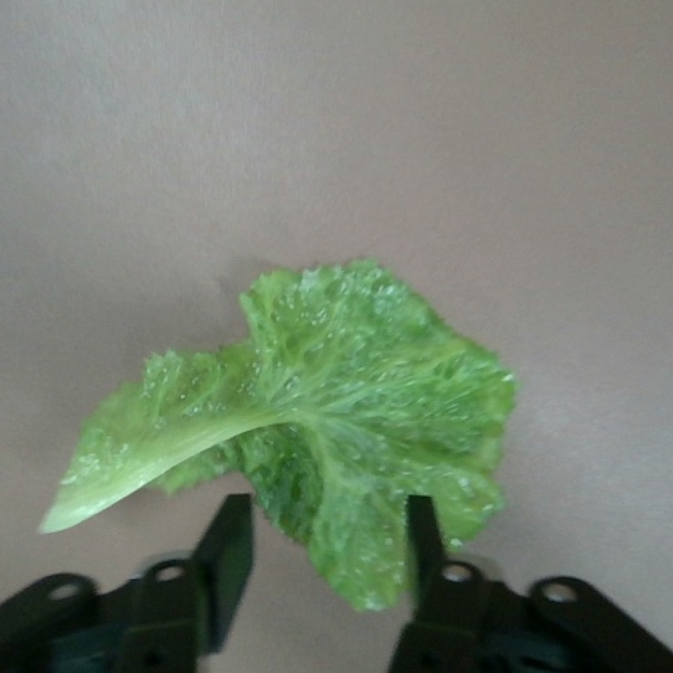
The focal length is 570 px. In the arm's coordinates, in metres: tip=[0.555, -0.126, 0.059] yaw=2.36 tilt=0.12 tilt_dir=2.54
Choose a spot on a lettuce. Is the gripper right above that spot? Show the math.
Lettuce: at (353, 406)
Going straight down, the gripper lands at: (319, 489)
Offset right in the picture ≈ 0.014 m
Offset up in the picture ≈ 0.030 m
Picture right, in the arm's axes = (cos(yaw), sin(yaw)) = (cos(2.36), sin(2.36)) = (-0.710, 0.704)
Picture up, in the arm's axes = (-sin(yaw), cos(yaw)) = (-0.704, -0.710)
Move = offset right · picture right + offset up · picture up = 0.014 · (-0.710, 0.704) + 0.030 · (-0.704, -0.710) = (-0.031, -0.011) m
New position = tip + move = (0.555, -0.126) + (-0.031, -0.011) = (0.524, -0.137) m
Length of the move = √((-0.031)² + (-0.011)²) = 0.033 m
Lined up (within 0.02 m)? 0.033 ≥ 0.02, so no
